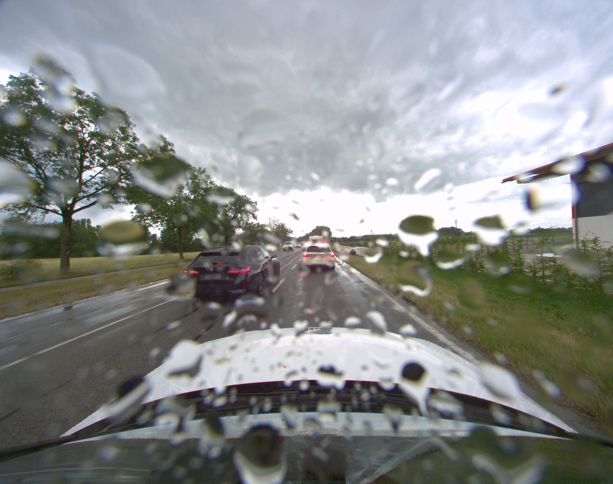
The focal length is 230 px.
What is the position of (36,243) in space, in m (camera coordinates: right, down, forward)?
(-93.95, 0.92, 78.43)

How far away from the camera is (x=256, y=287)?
6149 millimetres

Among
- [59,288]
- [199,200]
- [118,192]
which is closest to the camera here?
[59,288]

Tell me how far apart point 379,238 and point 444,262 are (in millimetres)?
13419

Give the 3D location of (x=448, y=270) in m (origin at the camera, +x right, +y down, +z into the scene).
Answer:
(7.13, 1.50, 11.90)

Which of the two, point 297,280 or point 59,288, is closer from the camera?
point 297,280

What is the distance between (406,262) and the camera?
17.1 m

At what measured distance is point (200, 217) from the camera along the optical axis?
24941 millimetres

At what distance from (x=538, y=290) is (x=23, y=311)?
14701 millimetres

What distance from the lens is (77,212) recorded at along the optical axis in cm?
1633

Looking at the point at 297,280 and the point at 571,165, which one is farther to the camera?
the point at 571,165

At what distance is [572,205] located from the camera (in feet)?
68.5

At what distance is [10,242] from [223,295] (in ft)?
397

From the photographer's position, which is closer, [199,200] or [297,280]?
[297,280]

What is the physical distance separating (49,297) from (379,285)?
39.9 ft

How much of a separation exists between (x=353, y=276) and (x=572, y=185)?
83.1ft

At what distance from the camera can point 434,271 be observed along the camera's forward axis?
12428 millimetres

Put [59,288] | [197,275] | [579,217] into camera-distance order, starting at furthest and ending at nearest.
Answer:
[579,217], [59,288], [197,275]

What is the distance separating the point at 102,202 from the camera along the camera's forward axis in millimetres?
17143

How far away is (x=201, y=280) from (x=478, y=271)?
12.3m

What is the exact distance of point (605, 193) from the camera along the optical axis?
18513mm

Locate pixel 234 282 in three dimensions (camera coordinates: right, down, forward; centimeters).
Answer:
(-169, 91, 506)

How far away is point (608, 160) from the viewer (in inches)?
720
